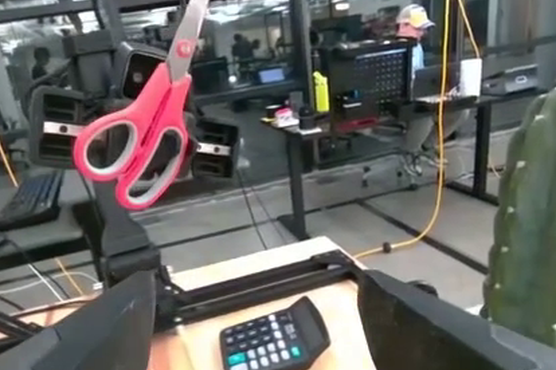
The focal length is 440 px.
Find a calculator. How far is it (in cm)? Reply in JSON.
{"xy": [275, 337], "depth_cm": 61.7}
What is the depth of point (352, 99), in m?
2.375
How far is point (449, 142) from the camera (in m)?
3.638
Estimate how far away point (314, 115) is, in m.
2.643
